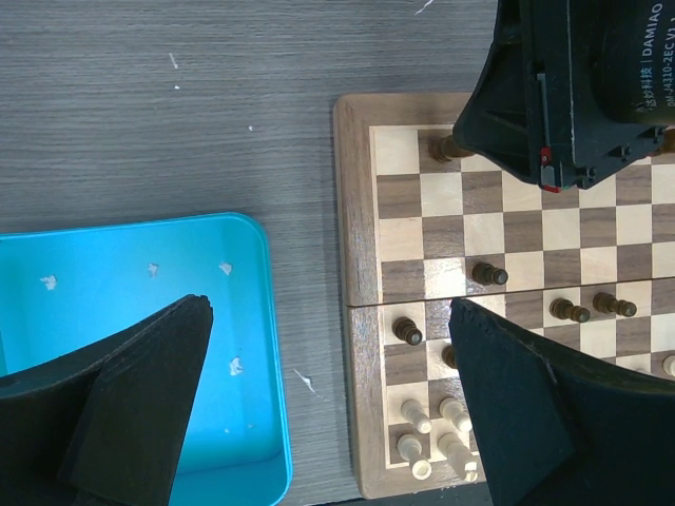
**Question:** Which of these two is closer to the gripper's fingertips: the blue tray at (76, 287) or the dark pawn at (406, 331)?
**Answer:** dark pawn

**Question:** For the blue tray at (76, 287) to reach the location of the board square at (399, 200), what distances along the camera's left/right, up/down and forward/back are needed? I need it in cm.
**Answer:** right: 21.8, up: 5.9, forward: 0.5

